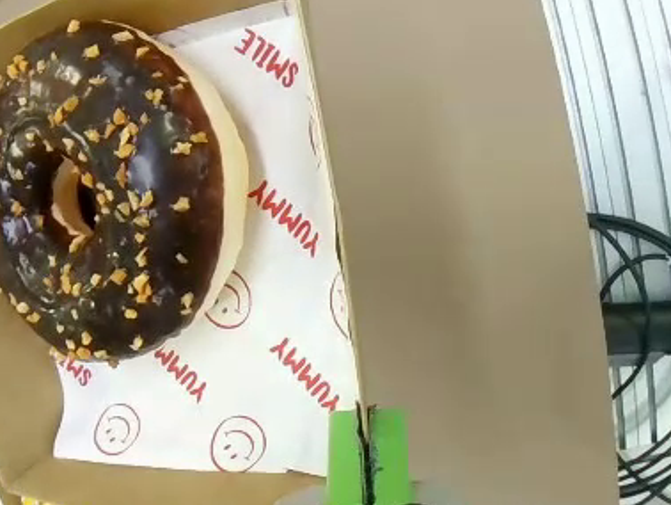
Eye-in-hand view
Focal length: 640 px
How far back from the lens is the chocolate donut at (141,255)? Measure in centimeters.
14.4 cm.

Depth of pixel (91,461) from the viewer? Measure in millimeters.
194 mm.

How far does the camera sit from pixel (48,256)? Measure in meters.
0.155 m.

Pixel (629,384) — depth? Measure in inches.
19.1 in.

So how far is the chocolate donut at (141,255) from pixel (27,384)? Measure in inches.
3.4 in.

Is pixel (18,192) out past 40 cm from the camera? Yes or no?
No.

